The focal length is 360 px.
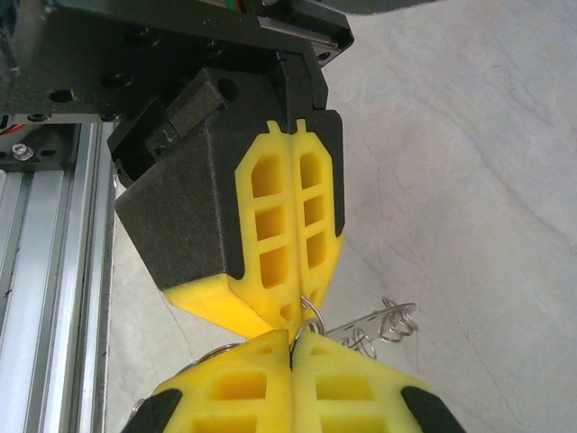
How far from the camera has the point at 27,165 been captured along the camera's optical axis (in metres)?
0.275

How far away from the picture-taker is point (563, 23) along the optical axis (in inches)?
20.80

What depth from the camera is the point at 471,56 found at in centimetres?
45.2

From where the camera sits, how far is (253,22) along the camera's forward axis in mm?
87

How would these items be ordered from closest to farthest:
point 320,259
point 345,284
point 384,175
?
1. point 320,259
2. point 345,284
3. point 384,175

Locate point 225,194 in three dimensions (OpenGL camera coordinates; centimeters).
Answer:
(-1.3, 0.5, -7.8)

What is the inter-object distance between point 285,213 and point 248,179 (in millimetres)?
16

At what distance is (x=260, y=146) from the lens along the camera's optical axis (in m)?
0.085

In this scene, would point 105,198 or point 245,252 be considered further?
point 105,198

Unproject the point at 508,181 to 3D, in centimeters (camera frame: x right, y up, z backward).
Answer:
(22.3, 3.6, -35.1)

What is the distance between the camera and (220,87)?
0.082 m

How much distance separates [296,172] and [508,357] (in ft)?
0.855

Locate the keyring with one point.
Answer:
(383, 323)

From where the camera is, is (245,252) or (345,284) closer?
(245,252)

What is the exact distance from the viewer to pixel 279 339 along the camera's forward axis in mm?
84

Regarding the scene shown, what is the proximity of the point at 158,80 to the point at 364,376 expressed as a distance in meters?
0.081

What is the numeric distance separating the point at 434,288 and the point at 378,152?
0.453ft

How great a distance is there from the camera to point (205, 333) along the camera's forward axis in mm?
239
